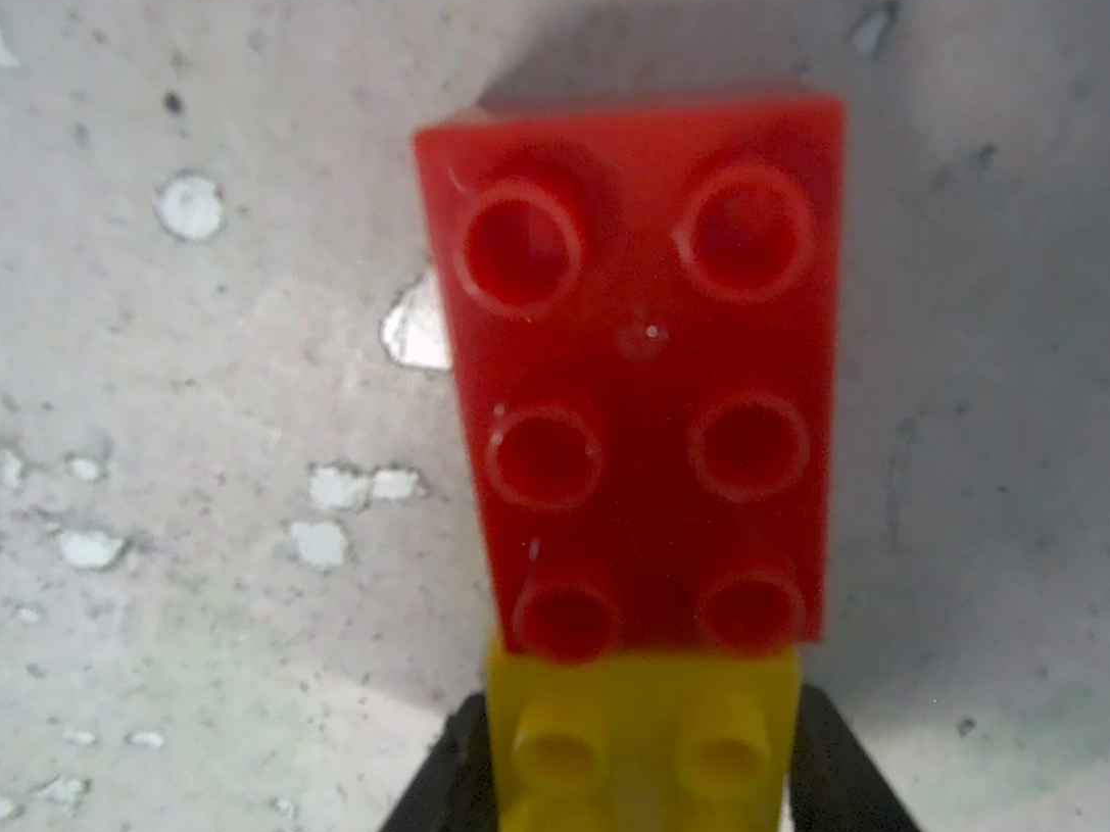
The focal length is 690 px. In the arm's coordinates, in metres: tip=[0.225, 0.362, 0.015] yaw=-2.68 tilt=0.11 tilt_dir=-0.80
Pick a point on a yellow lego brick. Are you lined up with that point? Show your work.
Yellow lego brick: at (641, 749)
Spot straight below the gripper: (630, 716)
Gap right in the picture ≈ 0.001 m
Gap up in the picture ≈ 0.016 m (measured in the arm's xy plane; from this camera angle, the point appears below the landing spot)
Picture right, in the arm's axes = (cos(yaw), sin(yaw)) = (cos(-2.68), sin(-2.68)) = (-0.895, -0.445)
Picture up, in the arm's axes = (-sin(yaw), cos(yaw)) = (0.445, -0.895)
Move = gap right × picture right + gap up × picture up = 0.001 × (-0.895, -0.445) + 0.016 × (0.445, -0.895) = (0.006, -0.015) m
Target = tip + move = (0.225, 0.362) + (0.006, -0.015) = (0.231, 0.347) m
Distance to move = √(0.006² + (-0.015)²) = 0.016 m
Lined up (within 0.02 m)? 0.016 < 0.02, so yes
